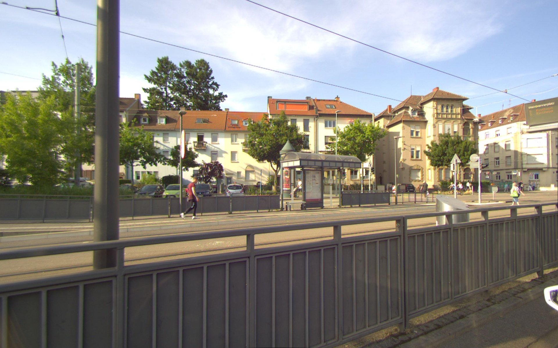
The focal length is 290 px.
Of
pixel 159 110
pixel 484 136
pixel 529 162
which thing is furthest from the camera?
pixel 484 136

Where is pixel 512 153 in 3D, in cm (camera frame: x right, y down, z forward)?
(5068, -481, 6256)

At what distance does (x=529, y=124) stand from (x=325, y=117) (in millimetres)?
43058

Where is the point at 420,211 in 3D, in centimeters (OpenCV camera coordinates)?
(128, 31, 262)

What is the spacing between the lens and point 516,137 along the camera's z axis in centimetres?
6209

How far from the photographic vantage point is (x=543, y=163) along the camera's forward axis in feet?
195

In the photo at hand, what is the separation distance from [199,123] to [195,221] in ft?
132

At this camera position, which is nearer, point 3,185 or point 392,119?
point 3,185

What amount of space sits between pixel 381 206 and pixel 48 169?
22228mm

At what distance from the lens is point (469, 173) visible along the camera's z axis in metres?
43.1

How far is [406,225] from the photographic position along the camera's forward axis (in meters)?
9.85

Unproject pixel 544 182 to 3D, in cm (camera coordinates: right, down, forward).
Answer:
(5495, 124, 5962)

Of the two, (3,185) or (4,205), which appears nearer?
(4,205)

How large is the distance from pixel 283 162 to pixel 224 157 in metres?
34.2

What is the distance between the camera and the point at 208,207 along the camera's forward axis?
44.2 ft

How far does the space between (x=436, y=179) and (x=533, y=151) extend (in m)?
28.4

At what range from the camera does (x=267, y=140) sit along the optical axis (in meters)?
36.2

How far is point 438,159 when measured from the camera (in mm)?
42696

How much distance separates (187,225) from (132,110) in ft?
153

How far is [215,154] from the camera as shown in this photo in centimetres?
4805

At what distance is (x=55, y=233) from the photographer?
824 centimetres

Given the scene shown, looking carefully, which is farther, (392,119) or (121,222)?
(392,119)

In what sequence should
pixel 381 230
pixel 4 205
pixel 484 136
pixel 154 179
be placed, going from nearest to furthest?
1. pixel 381 230
2. pixel 4 205
3. pixel 154 179
4. pixel 484 136
